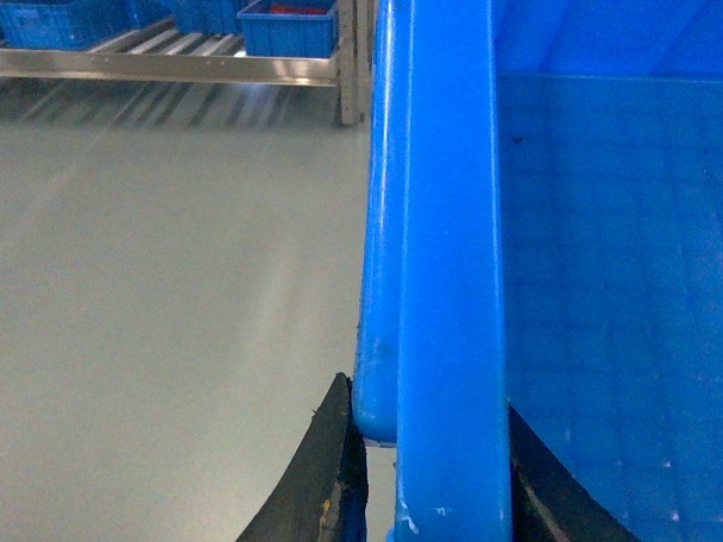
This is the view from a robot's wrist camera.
more distant of the spot at 610,229 / the spot at 651,464 ... The spot at 610,229.
the spot at 647,294 distance from viewpoint ... 230 mm.
lens-to-spot at 630,153 distance ... 260 mm.
spatial distance the spot at 634,199 to the spot at 610,229 ... 25 mm.
straight-line distance the spot at 630,153 to the spot at 651,464 ... 161 mm.
straight-line distance the spot at 704,485 to the spot at 655,498 ... 25 mm.
distant one of the spot at 655,498, the spot at 634,199 ... The spot at 634,199.
the spot at 704,485 depth from viewpoint ... 209 mm.
